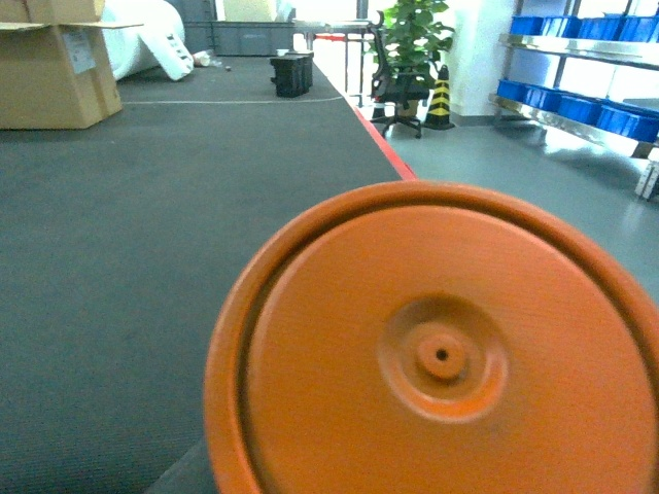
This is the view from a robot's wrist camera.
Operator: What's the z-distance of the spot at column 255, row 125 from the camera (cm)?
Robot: 117.9cm.
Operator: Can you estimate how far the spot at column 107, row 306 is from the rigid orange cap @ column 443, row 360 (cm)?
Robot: 47.6cm.
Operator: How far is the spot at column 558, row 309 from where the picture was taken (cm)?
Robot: 7.8cm.
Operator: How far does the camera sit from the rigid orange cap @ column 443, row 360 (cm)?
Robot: 7.8cm.
